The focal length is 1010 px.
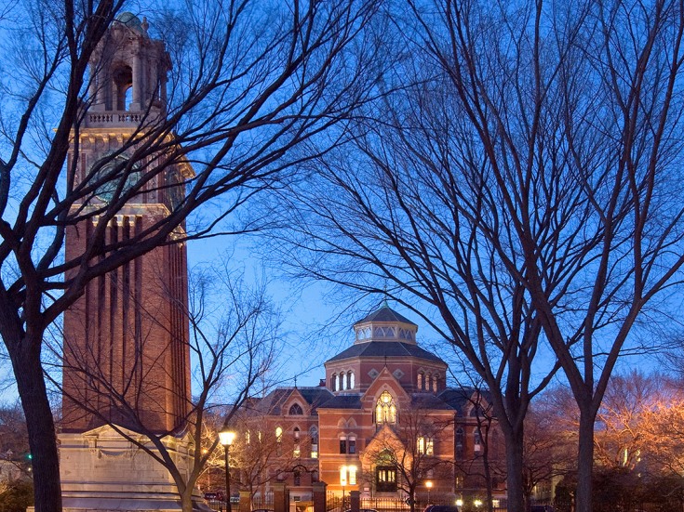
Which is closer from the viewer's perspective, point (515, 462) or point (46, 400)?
point (46, 400)

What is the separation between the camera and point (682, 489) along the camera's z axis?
130ft

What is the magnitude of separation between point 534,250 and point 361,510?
3255 cm

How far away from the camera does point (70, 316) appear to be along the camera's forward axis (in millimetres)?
42713

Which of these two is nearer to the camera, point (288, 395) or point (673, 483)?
point (673, 483)

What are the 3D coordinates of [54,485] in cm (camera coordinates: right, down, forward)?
(-294, 235, 1033)

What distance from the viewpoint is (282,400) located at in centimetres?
7879

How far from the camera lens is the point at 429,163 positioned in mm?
14539

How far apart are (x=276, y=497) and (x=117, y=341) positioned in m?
11.9

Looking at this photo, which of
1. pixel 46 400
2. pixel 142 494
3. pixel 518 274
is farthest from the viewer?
pixel 142 494

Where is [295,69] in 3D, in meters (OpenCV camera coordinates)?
(-0.51, -2.04, 11.03)

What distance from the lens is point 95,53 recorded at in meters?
14.0

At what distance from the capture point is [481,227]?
1439 cm

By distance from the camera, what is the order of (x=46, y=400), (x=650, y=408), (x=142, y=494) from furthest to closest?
(x=650, y=408)
(x=142, y=494)
(x=46, y=400)

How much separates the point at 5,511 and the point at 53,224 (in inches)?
1201

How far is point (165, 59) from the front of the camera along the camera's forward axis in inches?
462

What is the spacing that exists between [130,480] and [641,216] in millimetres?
32622

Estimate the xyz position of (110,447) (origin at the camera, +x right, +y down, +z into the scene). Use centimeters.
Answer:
(-946, 783, 4129)

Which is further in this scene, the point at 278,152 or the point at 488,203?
the point at 488,203

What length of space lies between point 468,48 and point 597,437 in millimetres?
40911

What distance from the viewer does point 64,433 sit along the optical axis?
137ft

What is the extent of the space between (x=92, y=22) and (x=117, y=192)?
179cm

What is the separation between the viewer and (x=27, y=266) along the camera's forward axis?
10161 mm
